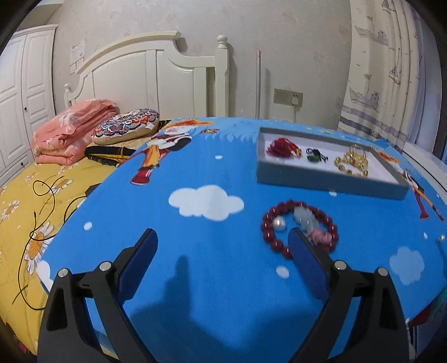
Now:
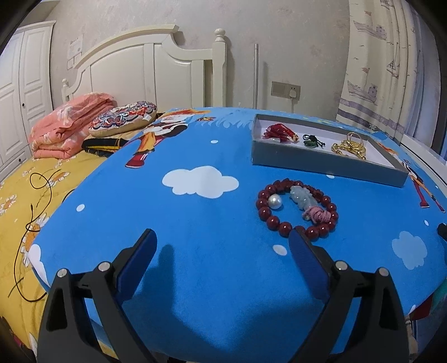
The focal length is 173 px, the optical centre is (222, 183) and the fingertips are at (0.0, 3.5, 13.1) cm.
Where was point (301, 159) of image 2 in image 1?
[304, 177]
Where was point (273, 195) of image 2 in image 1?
[277, 217]
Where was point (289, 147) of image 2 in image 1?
[293, 167]
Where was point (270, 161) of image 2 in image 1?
[275, 180]
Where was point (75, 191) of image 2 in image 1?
[81, 207]
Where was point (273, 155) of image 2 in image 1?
[277, 175]
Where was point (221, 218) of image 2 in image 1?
[228, 241]
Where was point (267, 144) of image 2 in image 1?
[272, 164]
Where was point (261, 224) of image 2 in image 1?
[265, 247]
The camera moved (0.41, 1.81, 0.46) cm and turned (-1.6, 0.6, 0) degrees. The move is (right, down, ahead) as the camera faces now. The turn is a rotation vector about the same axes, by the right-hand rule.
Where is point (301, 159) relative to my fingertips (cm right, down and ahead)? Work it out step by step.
Same point in image 1: (304, 177)
Lens distortion: too large to triangulate
Depth ≈ 20.2 cm
Right of the camera ≈ 10.0 cm
Down from the camera ≈ -3.1 cm
Offset = (right, down, depth) - fingertips = (10.0, -3.1, 20.2) - (0.0, 3.5, 13.1) = (10.0, -6.6, 7.1) cm
Would the fingertips close on that exact spot? no
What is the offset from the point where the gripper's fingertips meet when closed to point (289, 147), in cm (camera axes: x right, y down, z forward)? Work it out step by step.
Same point in image 1: (293, 167)
Lens distortion: too large to triangulate
Depth ≈ 19.6 cm
Right of the camera ≈ 8.2 cm
Down from the camera ≈ -4.4 cm
Offset = (right, down, depth) - fingertips = (8.2, -4.4, 19.6) - (0.0, 3.5, 13.1) = (8.2, -7.9, 6.5) cm
Would the fingertips close on that exact spot? no
